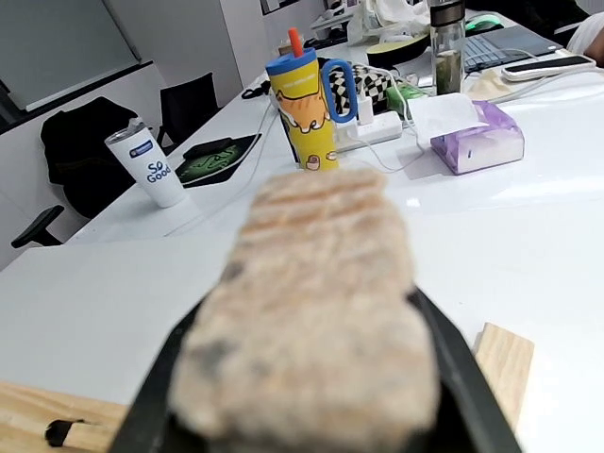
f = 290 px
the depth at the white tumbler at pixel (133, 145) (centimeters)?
57.5 cm
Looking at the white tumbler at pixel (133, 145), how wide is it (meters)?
0.077 m
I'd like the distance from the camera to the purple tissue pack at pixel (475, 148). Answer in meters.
0.420 m
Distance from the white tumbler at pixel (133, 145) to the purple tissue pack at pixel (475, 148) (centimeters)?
61.5 cm
